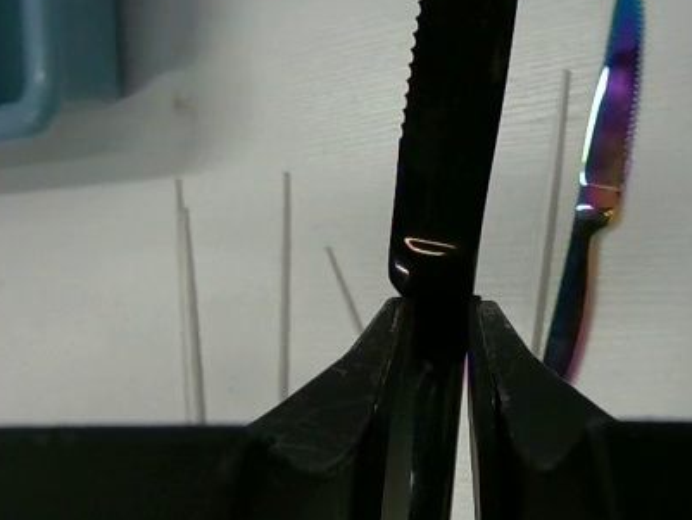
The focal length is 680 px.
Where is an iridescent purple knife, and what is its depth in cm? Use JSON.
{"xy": [606, 159], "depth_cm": 31.3}
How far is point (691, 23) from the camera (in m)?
0.297
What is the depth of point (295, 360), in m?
0.390
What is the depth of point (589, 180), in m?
0.317
